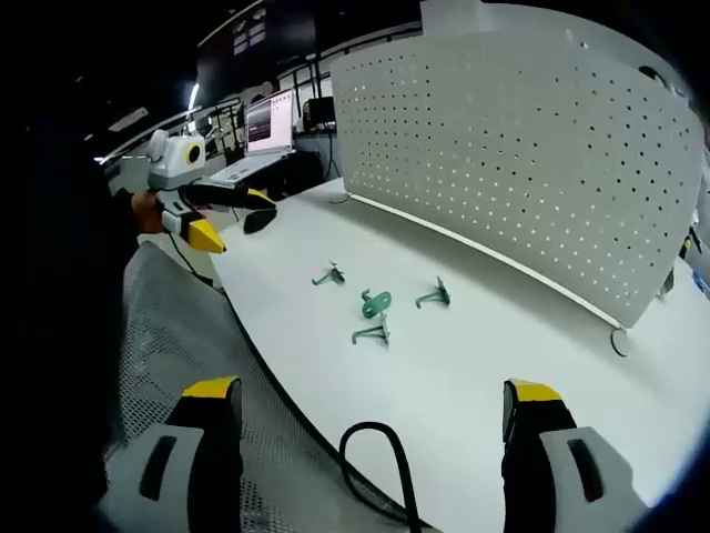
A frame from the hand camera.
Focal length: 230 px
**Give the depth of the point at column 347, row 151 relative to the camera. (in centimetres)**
I'd say 51.7 centimetres.

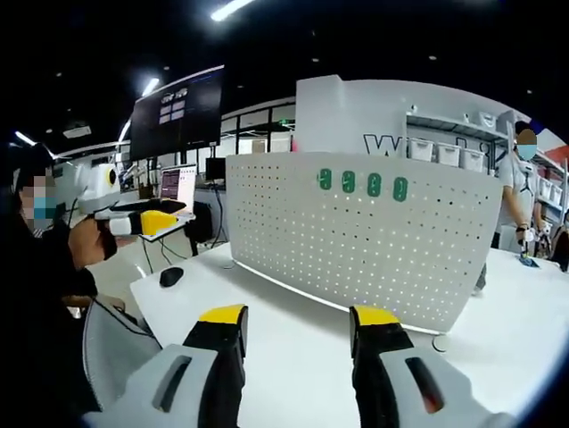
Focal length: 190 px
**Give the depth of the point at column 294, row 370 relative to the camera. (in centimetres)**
I'd say 26.1 centimetres.

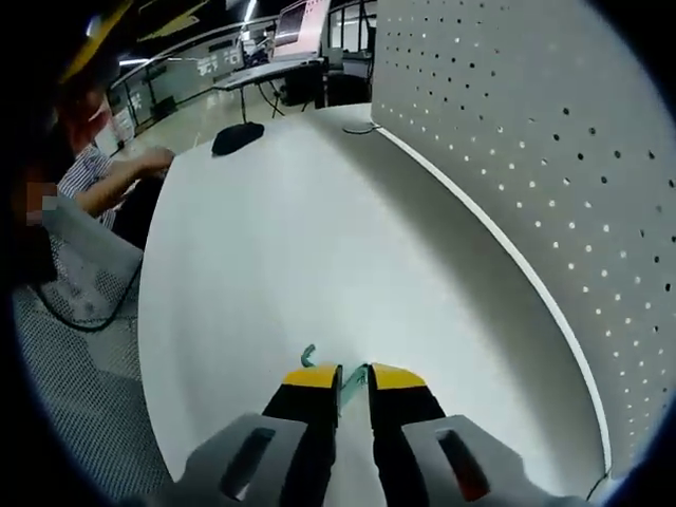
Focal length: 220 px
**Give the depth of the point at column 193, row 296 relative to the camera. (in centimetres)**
I'd say 15.8 centimetres.

